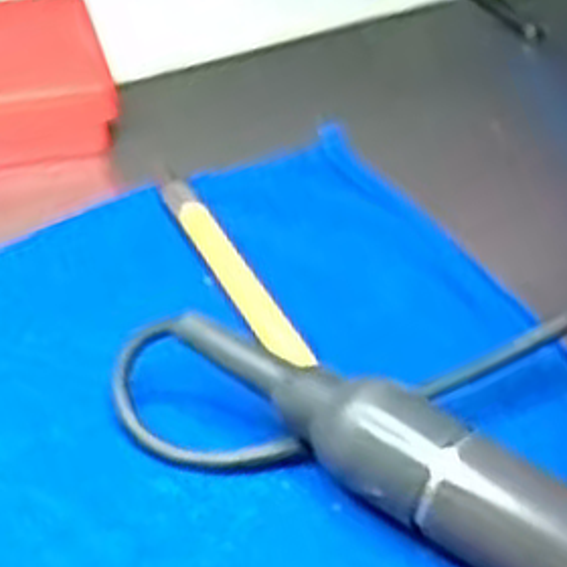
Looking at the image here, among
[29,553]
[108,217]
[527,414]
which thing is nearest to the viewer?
[29,553]

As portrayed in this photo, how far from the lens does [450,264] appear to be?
0.41 meters

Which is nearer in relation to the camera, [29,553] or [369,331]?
[29,553]

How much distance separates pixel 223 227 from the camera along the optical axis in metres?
0.41

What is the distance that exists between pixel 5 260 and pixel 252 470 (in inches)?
4.23

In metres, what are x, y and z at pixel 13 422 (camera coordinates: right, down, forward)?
(-0.068, 0.035, 0.365)

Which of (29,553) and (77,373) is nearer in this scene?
(29,553)

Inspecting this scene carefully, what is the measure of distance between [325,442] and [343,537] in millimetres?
24

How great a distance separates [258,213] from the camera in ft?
1.38

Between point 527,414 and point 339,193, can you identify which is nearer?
point 527,414

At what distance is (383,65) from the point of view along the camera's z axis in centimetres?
50.0

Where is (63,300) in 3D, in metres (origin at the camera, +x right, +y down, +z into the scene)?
(-0.061, 0.005, 0.400)

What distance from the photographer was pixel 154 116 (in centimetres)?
50.3

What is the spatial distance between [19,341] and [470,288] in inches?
4.93

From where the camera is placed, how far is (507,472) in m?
0.32

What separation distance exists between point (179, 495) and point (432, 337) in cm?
8.7

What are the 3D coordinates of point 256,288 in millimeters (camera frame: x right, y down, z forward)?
(-7, 1, 394)

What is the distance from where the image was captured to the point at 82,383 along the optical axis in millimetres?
376

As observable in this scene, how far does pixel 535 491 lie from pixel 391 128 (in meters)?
0.19

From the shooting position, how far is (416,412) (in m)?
0.33

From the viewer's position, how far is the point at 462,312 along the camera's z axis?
39.7 cm

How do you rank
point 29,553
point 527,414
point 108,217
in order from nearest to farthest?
1. point 29,553
2. point 527,414
3. point 108,217

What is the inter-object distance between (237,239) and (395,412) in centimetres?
10.0
